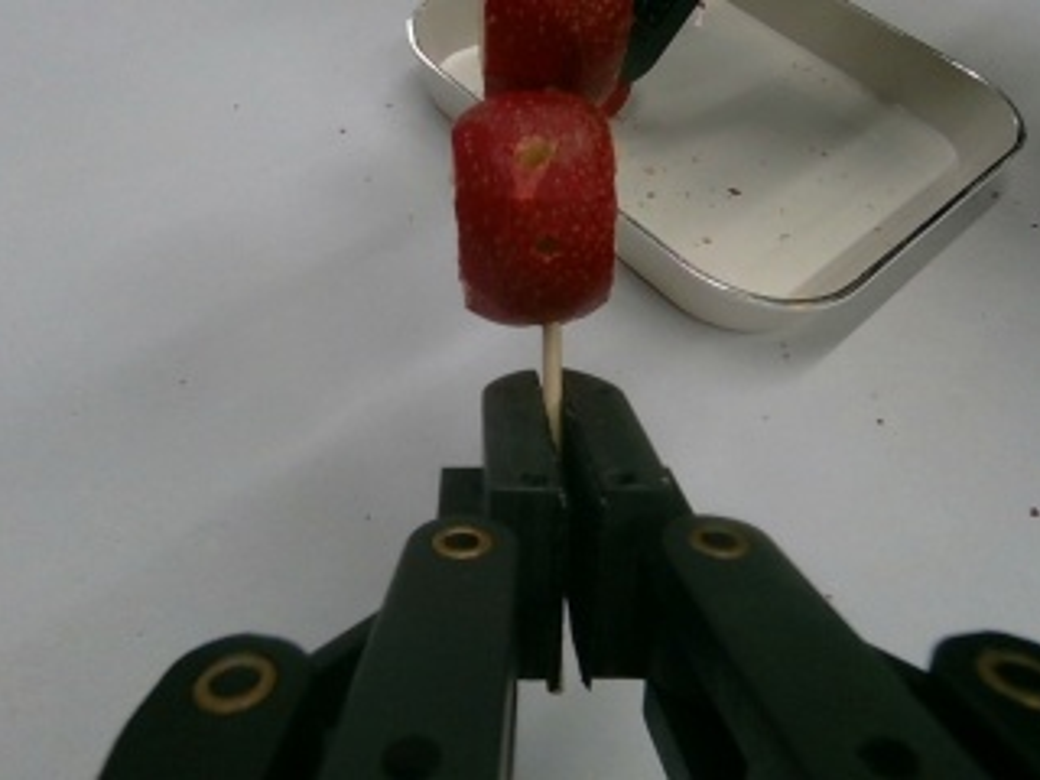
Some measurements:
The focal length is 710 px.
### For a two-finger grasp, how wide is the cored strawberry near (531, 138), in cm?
1.9 centimetres

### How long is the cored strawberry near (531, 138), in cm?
2.6 centimetres

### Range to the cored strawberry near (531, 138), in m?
0.076 metres

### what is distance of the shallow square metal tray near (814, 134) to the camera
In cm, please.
22.4 centimetres

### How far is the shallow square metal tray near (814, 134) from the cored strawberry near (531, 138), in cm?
18.9 centimetres

